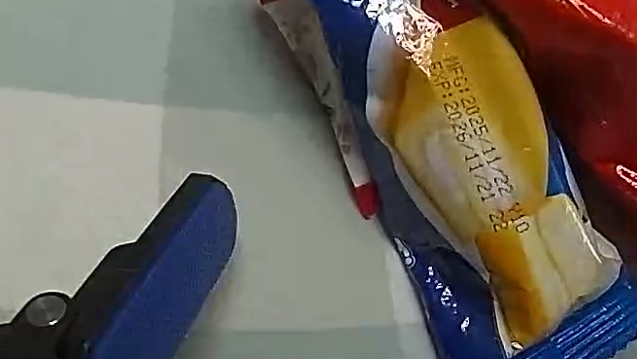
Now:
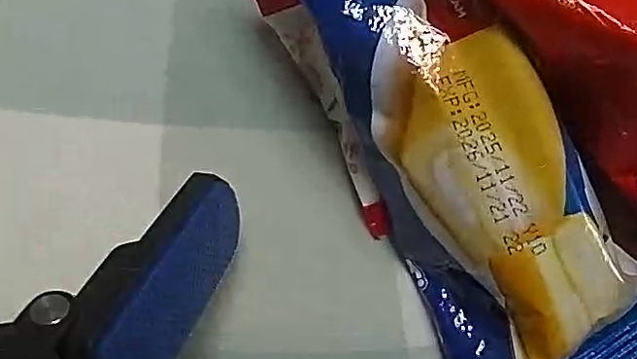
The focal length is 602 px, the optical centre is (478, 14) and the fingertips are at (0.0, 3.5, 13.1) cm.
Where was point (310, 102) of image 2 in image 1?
[305, 89]
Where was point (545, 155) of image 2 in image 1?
[529, 139]
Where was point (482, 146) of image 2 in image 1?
[470, 128]
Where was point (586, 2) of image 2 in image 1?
out of view
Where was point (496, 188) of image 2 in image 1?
[483, 168]
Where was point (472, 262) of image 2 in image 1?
[460, 240]
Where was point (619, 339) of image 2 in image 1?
[597, 318]
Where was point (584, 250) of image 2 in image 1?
[564, 230]
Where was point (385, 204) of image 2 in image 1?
[376, 185]
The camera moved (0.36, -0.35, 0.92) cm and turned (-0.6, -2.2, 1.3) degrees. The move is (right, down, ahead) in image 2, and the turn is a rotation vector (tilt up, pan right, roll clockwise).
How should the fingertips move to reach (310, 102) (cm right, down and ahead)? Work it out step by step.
Match in image 1: (305, 89)
Lens distortion: small
Corrected for the turn = (305, 89) rotated by (0.6, 2.2, -1.3) degrees = (332, 85)
Disparity in x = 332 − 310 = 22 px
Pixels from centre = 332 − 478 = -146 px
Depth = (focal length × move right − pixels from centre × move ahead) ÷ disparity = (602 × 0.36 − (-146) × 0.92) ÷ 22 = (216.72 − (-134.32)) ÷ 22 = 351.04 ÷ 22 = 16.0 cm
Right of the camera = (x − centre x) × depth ÷ focal length = (310 − 478) × 16.0 ÷ 602 = -4.5 cm
Down from the camera = (y − centre y) × depth ÷ focal length = (102 − 14) × 16.0 ÷ 602 = 2.3 cm
Offset = (right, down, depth) − fingertips = (-4.5, 2.3, 16.0) − (0.0, 3.5, 13.1) = (-4.5, -1.2, 2.9) cm
Is that point where the fingertips would close? no
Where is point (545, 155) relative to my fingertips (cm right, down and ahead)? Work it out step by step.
Match in image 1: (529, 139)
Lens distortion: small
Corrected for the turn = (529, 139) rotated by (0.6, 2.2, -1.3) degrees = (555, 131)
Disparity in y = 131 − 155 = -24 px
Pixels from centre = 131 − 14 = 117 px
Depth = (focal length × move down − pixels from centre × move ahead) ÷ disparity = (602 × (-0.35) − 117 × 0.92) ÷ (-24) = (-210.7 − 107.64) ÷ (-24) = -318.34 ÷ (-24) = 13.3 cm
Right of the camera = (x − centre x) × depth ÷ focal length = (545 − 478) × 13.3 ÷ 602 = 1.5 cm
Down from the camera = (y − centre y) × depth ÷ focal length = (155 − 14) × 13.3 ÷ 602 = 3.1 cm
Offset = (right, down, depth) − fingertips = (1.5, 3.1, 13.3) − (0.0, 3.5, 13.1) = (1.5, -0.4, 0.2) cm
Is that point where the fingertips would close? yes
